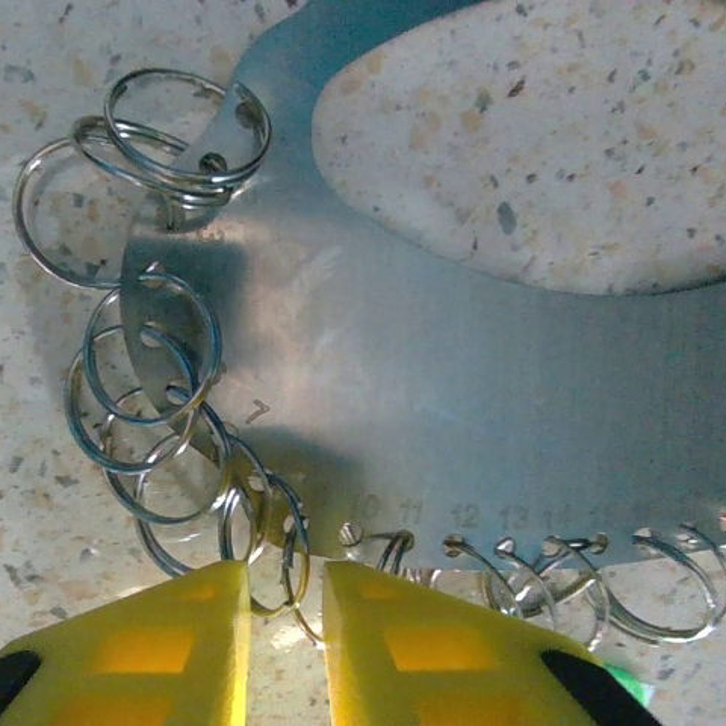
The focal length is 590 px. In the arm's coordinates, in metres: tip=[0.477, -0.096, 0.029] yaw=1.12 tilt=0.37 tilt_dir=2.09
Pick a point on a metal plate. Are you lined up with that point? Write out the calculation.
Metal plate: pixel (431, 397)
Where the gripper would land: (271, 554)
Error right in the picture ≈ 0.029 m
Error up in the picture ≈ 0.026 m
Picture right, in the arm's axes = (cos(yaw), sin(yaw)) = (cos(1.12), sin(1.12)) = (0.436, 0.900)
Picture up, in the arm's axes = (-sin(yaw), cos(yaw)) = (-0.900, 0.436)
Move = error right × picture right + error up × picture up = 0.029 × (0.436, 0.900) + 0.026 × (-0.900, 0.436) = (-0.011, 0.037) m
Goal = tip + move = (0.477, -0.096) + (-0.011, 0.037) = (0.466, -0.059) m
Length of the move = √((-0.011)² + 0.037²) = 0.039 m
Lined up (within 0.02 m)? 0.039 ≥ 0.02, so no
